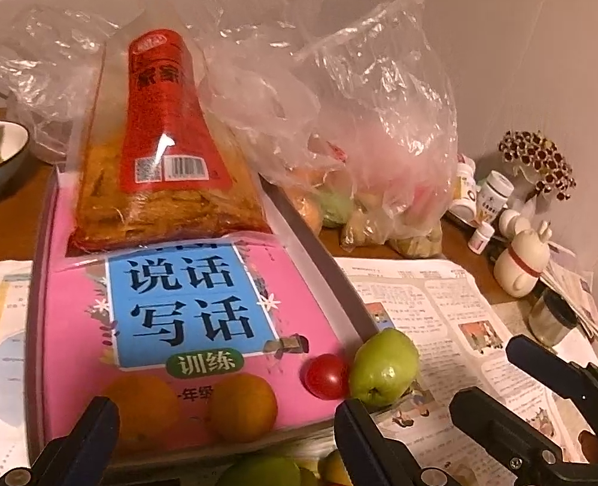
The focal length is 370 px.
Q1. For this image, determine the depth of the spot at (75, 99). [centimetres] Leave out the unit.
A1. 33.7

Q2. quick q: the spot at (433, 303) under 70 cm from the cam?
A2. Yep

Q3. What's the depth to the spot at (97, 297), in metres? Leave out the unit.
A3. 0.230

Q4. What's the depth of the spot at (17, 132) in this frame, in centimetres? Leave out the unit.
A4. 33.6

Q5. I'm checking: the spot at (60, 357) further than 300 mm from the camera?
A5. Nope

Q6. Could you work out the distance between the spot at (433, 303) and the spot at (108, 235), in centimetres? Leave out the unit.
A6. 32.9

